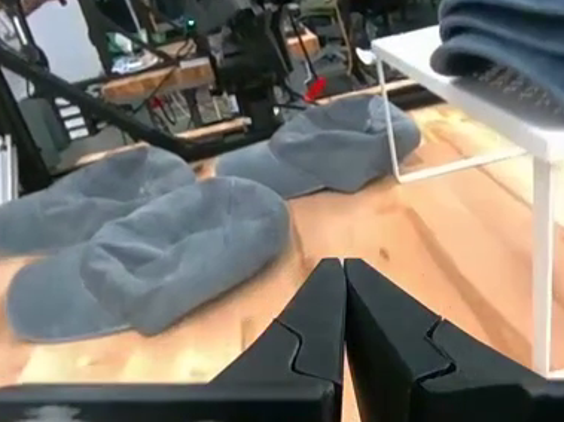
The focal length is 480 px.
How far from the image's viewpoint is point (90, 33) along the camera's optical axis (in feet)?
6.982

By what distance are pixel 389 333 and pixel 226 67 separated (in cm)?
66.6

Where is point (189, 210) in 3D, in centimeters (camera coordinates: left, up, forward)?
(8.9, 0.1, 47.6)

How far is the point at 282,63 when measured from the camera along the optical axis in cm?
57.5

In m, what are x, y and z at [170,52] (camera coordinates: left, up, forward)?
(0.438, 0.626, 1.928)

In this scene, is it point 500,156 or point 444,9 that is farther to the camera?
point 500,156

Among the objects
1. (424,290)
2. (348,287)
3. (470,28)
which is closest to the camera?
(348,287)

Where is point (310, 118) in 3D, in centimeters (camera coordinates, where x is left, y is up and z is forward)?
(-3.7, 12.0, 62.5)

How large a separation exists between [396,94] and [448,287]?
1.661 feet

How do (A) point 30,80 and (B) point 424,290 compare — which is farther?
(A) point 30,80

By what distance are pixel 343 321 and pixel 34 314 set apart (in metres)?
0.401

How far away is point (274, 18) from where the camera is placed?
562 mm

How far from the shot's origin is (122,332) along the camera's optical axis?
410 mm

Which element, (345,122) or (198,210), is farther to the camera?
(345,122)

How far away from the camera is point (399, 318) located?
0.075 metres

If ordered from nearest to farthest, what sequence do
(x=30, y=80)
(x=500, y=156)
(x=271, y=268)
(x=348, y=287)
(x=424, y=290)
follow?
(x=348, y=287)
(x=424, y=290)
(x=271, y=268)
(x=500, y=156)
(x=30, y=80)

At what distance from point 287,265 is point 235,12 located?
275mm

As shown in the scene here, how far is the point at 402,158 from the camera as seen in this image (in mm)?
552

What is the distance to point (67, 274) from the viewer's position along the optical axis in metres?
0.414

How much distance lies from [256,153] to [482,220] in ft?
0.932

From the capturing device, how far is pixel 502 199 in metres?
0.454

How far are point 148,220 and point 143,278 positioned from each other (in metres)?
0.088

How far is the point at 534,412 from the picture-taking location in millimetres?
36
